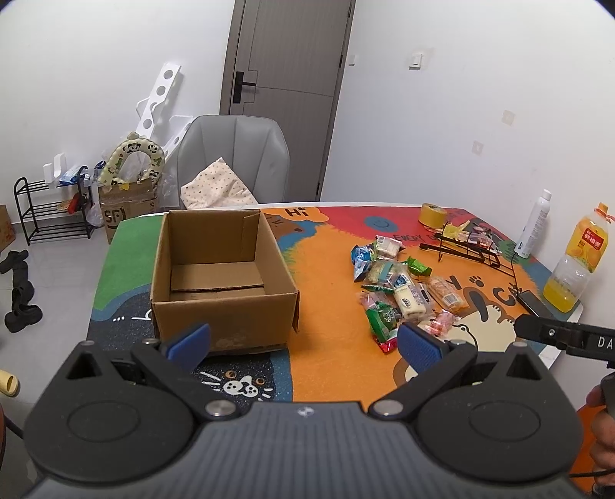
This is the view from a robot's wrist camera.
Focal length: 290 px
Along the viewing direction, how far away is the surface at (353, 382)? Spell it out. -> thirty-three centimetres
i need the depth for the surface at (411, 32)
Spell it out. -> one hundred fifteen centimetres
Do you think the surface at (310, 326) or the surface at (227, 359) is closer to the camera? -> the surface at (227, 359)
